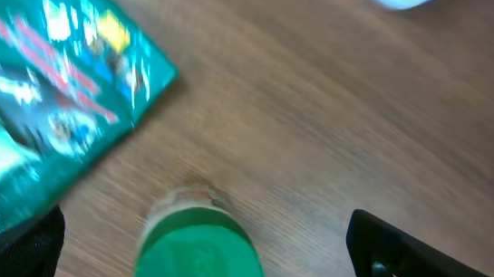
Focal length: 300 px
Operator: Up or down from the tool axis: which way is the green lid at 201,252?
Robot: down
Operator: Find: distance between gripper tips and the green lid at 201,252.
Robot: 2 in
